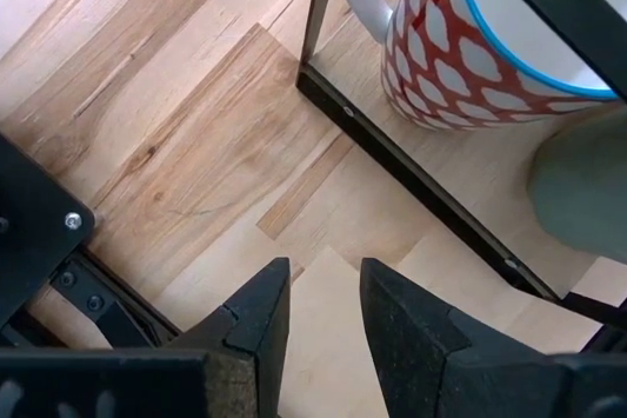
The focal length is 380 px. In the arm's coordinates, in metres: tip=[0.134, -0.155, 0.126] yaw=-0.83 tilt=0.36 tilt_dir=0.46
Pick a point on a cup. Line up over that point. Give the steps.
Cup: pixel (482, 71)
Where the gripper would land: (291, 237)
Error right in the picture: about 0.045 m
Error up in the picture: about 0.060 m
Picture right, in the arm's axes = (cos(yaw), sin(yaw)) = (cos(-0.83), sin(-0.83)) = (0.675, -0.738)
Picture up, in the arm's axes = (-sin(yaw), cos(yaw)) = (0.738, 0.675)
Move = error right * picture right + error up * picture up = 0.045 * (0.675, -0.738) + 0.060 * (0.738, 0.675) = (0.075, 0.007) m
Target = tip + move = (0.134, -0.155) + (0.075, 0.007) = (0.209, -0.148) m
Distance to move = sqrt(0.075^2 + 0.007^2) = 0.075 m
Already lined up (within 0.02 m)? 0.075 >= 0.02, so no
